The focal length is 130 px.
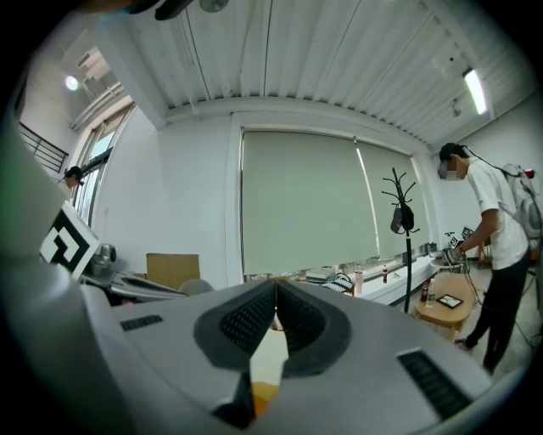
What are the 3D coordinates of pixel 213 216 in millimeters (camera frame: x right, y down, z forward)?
(-598, -24, 1131)

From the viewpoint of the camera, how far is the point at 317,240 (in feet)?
4.555

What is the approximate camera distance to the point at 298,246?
1.356 metres

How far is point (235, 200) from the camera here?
3.891 ft

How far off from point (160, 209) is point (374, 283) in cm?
267.5

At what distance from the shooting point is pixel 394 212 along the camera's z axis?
3.613 ft

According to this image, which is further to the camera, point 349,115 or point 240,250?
point 349,115

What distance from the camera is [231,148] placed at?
49.31 inches

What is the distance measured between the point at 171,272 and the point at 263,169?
145.8cm

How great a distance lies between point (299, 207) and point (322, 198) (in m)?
0.324

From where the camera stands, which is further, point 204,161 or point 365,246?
point 365,246

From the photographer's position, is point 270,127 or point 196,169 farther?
point 270,127

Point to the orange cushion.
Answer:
(265, 394)

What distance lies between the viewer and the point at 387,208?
1.563 m

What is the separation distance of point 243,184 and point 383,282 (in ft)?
7.005

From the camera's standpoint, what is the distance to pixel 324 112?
138.5 cm

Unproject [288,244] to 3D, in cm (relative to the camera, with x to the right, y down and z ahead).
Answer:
(11.7, 27.2, 134.9)

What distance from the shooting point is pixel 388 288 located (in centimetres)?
117.3
